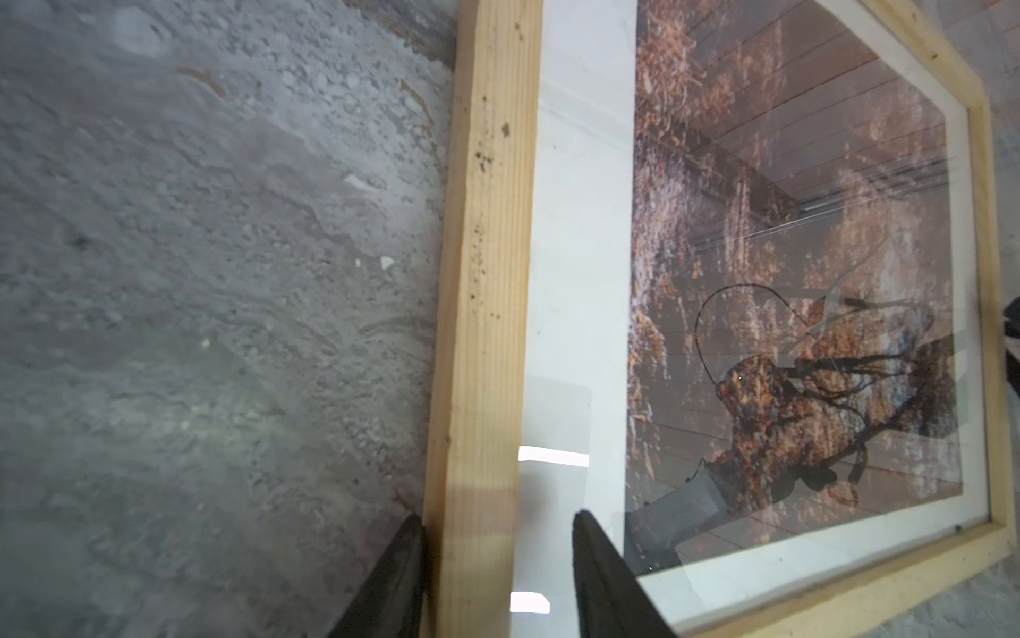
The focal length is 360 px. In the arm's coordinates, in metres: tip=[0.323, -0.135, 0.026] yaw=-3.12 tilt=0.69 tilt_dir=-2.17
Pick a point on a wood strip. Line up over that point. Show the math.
Wood strip: pixel (469, 517)
Where the gripper would land: (496, 536)
Offset right in the picture ≈ -0.009 m
Offset up in the picture ≈ 0.008 m
Picture right, in the arm's axes = (cos(yaw), sin(yaw)) = (cos(-3.12), sin(-3.12)) = (-1.000, -0.022)
Picture up, in the arm's axes = (-sin(yaw), cos(yaw)) = (0.022, -1.000)
Move = offset right × picture right + offset up × picture up = -0.009 × (-1.000, -0.022) + 0.008 × (0.022, -1.000) = (0.009, -0.008) m
Target = tip + move = (0.323, -0.135) + (0.009, -0.008) = (0.332, -0.143) m
Length of the move = √(0.009² + (-0.008)²) = 0.012 m
Lined up to begin with (within 0.02 m)? 0.012 < 0.02, so yes
